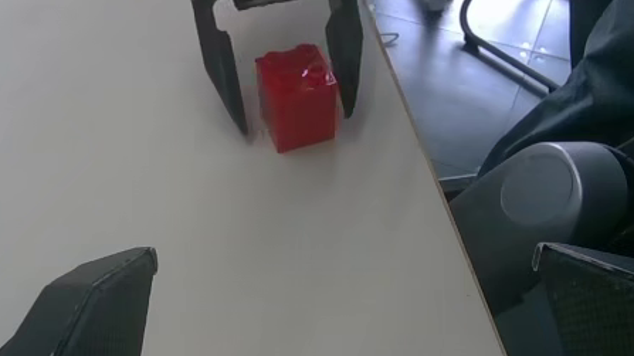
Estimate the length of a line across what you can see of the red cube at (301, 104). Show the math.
Physical size: about 4.7 cm
Endpoints: (288, 51), (311, 143)
Apparent size = sqrt((311 - 288)^2 + (143 - 51)^2) = 95 px
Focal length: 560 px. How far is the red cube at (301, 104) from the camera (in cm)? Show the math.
Depth = focal length * physical size / apparent size = 560 * 4.7 / 95 = 27.7 cm
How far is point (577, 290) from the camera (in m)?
0.087
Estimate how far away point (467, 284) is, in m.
0.243
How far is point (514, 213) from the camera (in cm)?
43.0
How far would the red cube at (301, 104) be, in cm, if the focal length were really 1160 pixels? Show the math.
Depth = focal length * physical size / apparent size = 1160 * 4.7 / 95 = 57.4 cm
